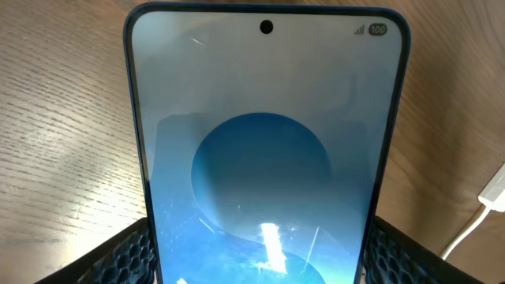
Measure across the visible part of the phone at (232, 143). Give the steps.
Physical size: about 7.7 cm
Edge pixels: (137, 143), (389, 143)
Apparent size = 389 - 137 = 252 px
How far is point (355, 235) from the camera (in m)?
0.087
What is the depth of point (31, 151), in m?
0.187
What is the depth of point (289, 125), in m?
0.075
